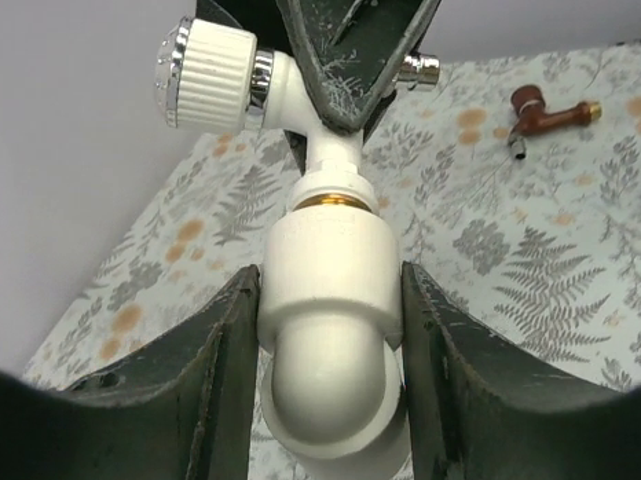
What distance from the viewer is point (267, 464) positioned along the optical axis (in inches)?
18.98

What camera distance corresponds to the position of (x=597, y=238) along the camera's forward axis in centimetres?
50.6

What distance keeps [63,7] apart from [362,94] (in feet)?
2.296

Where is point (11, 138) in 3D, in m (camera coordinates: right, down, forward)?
(-0.380, -0.126, 0.667)

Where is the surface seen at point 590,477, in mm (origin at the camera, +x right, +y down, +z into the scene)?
(23, 21, 46)

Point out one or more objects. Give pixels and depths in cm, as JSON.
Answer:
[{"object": "white elbow fitting", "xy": [326, 319], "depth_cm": 12.3}, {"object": "ribbed knob", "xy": [212, 72], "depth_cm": 17.0}]

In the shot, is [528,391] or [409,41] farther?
[409,41]

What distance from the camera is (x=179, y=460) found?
74 millimetres

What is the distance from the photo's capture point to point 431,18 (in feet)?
0.641

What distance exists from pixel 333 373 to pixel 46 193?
70.1 centimetres

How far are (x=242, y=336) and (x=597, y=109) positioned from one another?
605 mm

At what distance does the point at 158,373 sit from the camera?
0.266 feet

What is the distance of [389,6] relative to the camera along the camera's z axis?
196mm

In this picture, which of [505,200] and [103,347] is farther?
[103,347]

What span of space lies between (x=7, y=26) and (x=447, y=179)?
566 mm

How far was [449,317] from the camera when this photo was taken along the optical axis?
0.351 feet

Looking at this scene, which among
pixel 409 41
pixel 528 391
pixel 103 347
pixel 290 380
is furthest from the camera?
pixel 103 347

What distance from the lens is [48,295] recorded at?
0.721 m
